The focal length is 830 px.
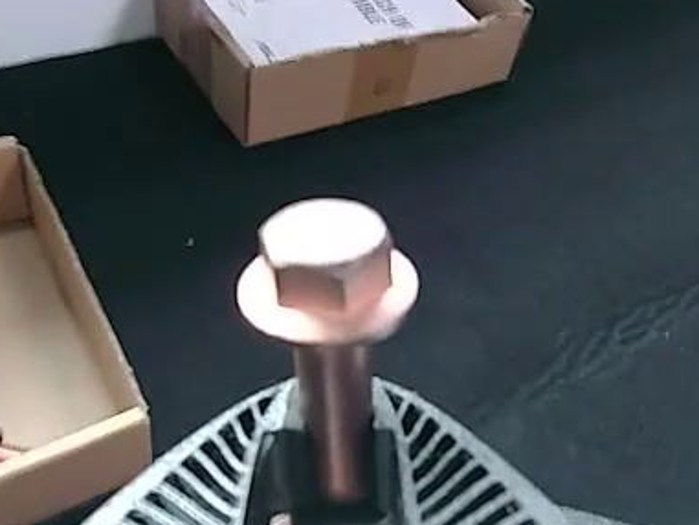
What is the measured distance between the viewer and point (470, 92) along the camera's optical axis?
52.6 centimetres

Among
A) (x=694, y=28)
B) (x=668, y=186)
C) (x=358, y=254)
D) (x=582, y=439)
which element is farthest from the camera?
(x=694, y=28)

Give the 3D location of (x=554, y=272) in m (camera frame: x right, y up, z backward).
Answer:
(0.111, -0.005, -0.442)

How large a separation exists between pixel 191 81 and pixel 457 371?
9.51 inches

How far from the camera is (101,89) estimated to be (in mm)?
495

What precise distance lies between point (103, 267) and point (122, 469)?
125mm

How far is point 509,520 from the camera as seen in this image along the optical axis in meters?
0.095

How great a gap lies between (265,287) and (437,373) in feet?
0.977

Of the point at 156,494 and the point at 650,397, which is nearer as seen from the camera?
the point at 156,494

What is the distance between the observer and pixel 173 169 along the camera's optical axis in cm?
46.2

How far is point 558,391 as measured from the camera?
15.66 inches

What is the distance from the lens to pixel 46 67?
501 mm

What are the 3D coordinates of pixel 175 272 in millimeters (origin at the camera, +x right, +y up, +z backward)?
(-86, -5, -419)

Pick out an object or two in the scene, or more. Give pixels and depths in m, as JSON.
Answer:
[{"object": "copper bolt", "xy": [334, 272], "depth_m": 0.098}]

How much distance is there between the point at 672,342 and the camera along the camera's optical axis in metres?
0.423

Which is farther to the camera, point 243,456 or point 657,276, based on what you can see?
point 657,276

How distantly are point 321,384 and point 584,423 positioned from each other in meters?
0.309

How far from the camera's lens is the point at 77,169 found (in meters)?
0.454
